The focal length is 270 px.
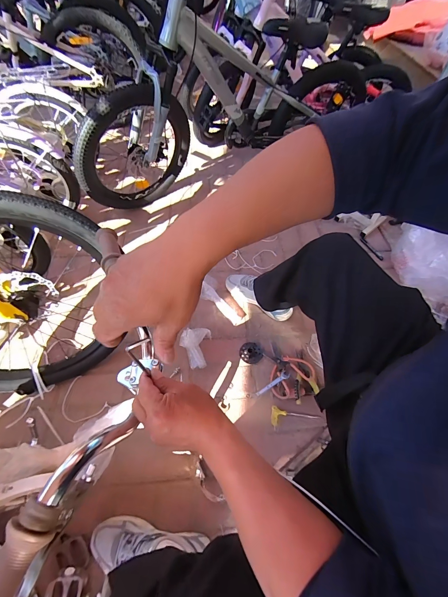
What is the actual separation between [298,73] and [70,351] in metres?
1.597

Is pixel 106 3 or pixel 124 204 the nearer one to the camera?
pixel 124 204

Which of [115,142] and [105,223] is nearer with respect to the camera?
[105,223]

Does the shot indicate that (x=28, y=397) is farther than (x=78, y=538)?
Yes

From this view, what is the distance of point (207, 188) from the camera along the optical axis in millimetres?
1423

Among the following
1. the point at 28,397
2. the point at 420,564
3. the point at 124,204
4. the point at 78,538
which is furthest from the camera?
the point at 124,204

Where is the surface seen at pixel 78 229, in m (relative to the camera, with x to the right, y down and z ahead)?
(-0.343, -0.162, 0.638)

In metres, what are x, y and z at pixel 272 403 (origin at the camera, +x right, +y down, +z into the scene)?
(0.146, 0.319, 0.822)

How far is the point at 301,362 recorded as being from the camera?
34.39 inches

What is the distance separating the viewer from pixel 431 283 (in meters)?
1.016

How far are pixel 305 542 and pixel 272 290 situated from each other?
0.593 meters

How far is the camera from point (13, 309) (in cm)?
62.4

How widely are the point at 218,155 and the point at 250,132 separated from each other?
49.1cm

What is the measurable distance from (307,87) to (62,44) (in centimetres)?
117.0

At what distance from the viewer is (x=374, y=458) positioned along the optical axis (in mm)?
295

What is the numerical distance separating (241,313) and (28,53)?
1803 millimetres

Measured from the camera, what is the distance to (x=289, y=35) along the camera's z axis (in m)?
0.925

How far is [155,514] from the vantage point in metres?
0.672

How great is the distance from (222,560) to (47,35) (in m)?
1.936

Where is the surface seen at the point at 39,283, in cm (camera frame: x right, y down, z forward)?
(-47.6, -3.8, 70.4)

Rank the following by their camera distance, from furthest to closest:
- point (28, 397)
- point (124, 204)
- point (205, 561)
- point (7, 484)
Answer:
point (124, 204), point (28, 397), point (7, 484), point (205, 561)

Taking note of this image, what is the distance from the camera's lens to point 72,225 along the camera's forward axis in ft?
2.055

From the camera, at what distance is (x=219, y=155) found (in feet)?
5.340
